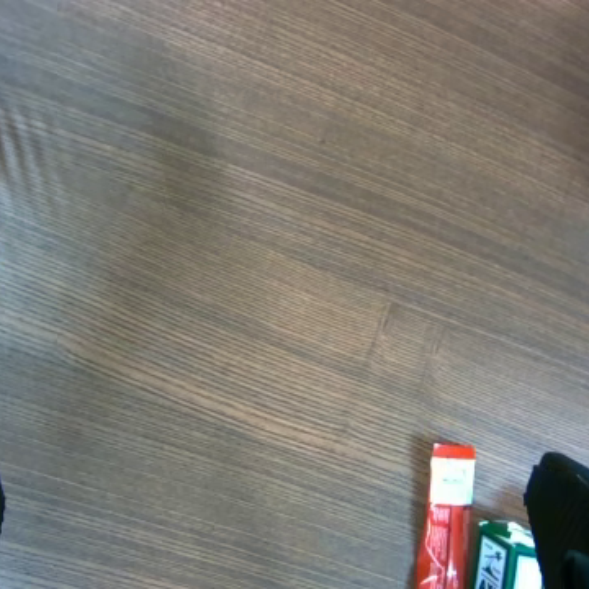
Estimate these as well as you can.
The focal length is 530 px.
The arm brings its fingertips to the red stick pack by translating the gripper 10.2 cm right, 17.9 cm down and 14.0 cm forward.
